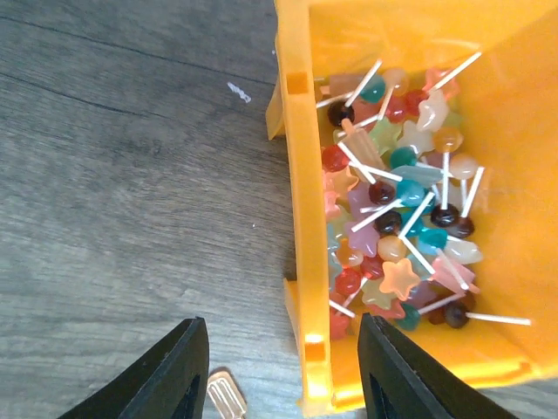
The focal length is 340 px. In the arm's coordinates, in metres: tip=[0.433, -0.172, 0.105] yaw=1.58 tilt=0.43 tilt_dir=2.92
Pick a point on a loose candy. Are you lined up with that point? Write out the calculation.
Loose candy: at (225, 393)
Going straight down, the gripper lands at: (266, 271)
Error right in the picture ≈ -0.025 m
Error up in the picture ≈ -0.068 m
Picture right, in the arm's axes = (cos(yaw), sin(yaw)) = (cos(1.58), sin(1.58)) = (-0.009, 1.000)
Picture up, in the arm's axes = (-sin(yaw), cos(yaw)) = (-1.000, -0.009)
Move = error right * picture right + error up * picture up = -0.025 * (-0.009, 1.000) + (-0.068) * (-1.000, -0.009) = (0.068, -0.024) m
New position = tip + move = (0.433, -0.172) + (0.068, -0.024) = (0.501, -0.196) m
Distance to move = sqrt(0.068^2 + (-0.024)^2) = 0.072 m
Lined up (within 0.02 m)? 0.072 >= 0.02, so no
